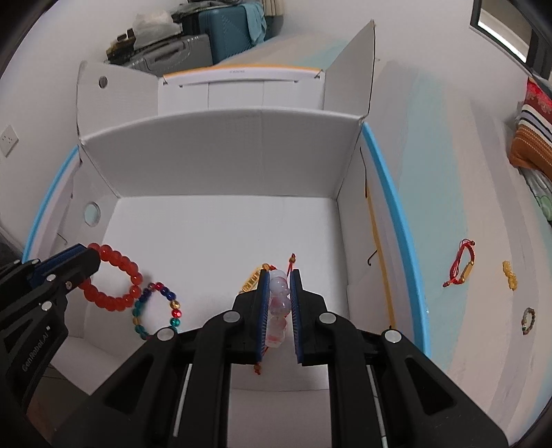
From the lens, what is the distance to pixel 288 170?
22.7 cm

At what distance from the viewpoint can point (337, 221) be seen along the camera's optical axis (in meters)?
0.247

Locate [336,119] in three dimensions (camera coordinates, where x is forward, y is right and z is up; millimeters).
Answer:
(170, 49, 94)

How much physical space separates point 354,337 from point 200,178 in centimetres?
23.0

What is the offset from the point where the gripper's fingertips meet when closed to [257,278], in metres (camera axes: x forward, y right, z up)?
(0.079, -0.026, -0.018)

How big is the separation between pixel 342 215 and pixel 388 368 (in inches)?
7.71

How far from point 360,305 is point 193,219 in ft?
0.681

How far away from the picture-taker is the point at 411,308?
9.3 centimetres

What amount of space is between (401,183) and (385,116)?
0.237 m

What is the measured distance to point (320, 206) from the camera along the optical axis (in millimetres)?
258

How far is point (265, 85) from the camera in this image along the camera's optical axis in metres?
0.340

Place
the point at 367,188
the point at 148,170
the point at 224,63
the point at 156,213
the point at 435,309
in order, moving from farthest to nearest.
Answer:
1. the point at 224,63
2. the point at 156,213
3. the point at 148,170
4. the point at 435,309
5. the point at 367,188

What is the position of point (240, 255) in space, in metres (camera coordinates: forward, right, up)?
(0.223, -0.045, -0.033)

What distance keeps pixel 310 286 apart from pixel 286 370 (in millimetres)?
89

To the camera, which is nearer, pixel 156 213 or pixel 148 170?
pixel 148 170

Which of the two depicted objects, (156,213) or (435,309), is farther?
(156,213)

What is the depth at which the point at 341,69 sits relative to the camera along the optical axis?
0.232 m

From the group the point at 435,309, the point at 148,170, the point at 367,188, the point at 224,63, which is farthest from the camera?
the point at 224,63

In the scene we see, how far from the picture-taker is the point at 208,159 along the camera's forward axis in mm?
212

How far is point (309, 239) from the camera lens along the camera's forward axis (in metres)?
0.235

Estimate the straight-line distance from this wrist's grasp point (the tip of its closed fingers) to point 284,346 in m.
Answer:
0.092

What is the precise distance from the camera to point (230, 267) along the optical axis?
0.215 meters

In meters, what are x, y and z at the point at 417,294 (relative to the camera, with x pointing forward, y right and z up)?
(0.092, 0.073, -0.038)

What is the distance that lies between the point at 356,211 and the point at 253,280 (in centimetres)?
12.1

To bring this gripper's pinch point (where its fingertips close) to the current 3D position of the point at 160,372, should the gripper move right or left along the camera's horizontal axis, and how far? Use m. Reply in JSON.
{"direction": "left", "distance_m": 0.039}

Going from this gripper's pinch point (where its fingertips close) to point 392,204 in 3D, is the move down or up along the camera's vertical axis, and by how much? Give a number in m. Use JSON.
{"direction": "up", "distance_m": 0.049}

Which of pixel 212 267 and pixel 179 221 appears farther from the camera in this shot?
pixel 179 221
